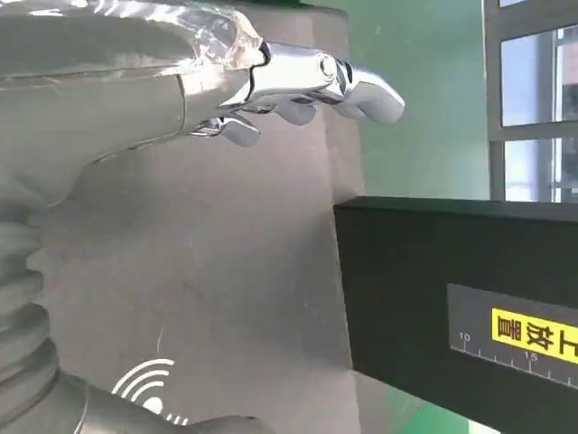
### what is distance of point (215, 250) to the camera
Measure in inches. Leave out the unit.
8.6

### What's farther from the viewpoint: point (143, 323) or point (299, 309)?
point (299, 309)

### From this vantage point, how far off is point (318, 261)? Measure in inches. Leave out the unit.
10.9

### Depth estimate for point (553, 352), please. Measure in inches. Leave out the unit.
7.5

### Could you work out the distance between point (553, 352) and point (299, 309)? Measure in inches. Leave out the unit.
5.9

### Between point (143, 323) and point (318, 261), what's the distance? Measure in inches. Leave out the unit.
5.0

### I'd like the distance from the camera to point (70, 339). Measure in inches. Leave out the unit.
6.7

